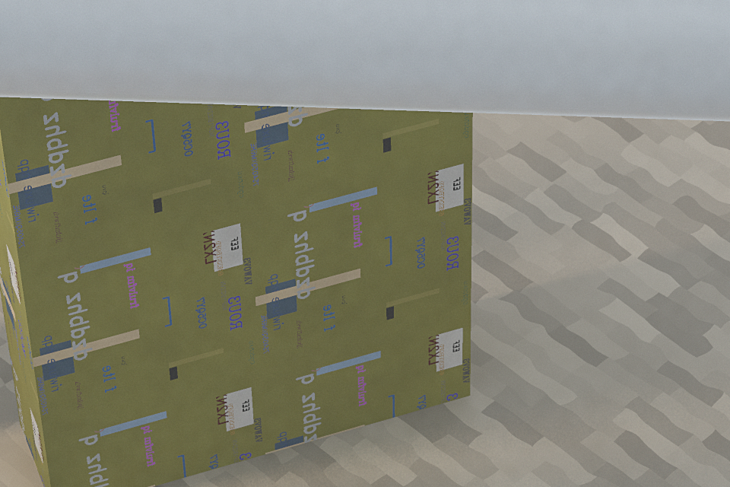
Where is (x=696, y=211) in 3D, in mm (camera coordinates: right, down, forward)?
(167, -16, 1486)

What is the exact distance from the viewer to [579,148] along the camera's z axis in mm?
1521

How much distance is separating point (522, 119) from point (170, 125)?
36.2 cm

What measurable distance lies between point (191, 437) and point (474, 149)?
260mm

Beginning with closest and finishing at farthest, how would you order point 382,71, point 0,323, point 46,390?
point 382,71 < point 46,390 < point 0,323

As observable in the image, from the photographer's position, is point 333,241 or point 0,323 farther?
point 0,323

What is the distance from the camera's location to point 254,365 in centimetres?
133.0

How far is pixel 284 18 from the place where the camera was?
3.383 ft

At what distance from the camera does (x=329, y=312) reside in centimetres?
132.4

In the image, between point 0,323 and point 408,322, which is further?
point 0,323

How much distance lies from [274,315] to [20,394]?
0.130 m

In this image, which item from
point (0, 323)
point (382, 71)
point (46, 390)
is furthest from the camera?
point (0, 323)

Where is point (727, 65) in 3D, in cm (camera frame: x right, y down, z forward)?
(12.9, -6.4, 105.3)

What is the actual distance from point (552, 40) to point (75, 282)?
298mm

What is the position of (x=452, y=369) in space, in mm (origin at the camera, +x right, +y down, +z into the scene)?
(41, 59, 1380)

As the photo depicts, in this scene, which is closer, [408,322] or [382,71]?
[382,71]

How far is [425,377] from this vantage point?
1377 millimetres

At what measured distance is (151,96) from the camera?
1049mm

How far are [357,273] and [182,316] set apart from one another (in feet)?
0.268

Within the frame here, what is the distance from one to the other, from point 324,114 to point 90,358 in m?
0.154

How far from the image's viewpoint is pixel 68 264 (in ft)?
4.090

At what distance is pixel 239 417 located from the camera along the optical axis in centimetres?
135.0

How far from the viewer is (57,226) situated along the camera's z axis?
1230 millimetres
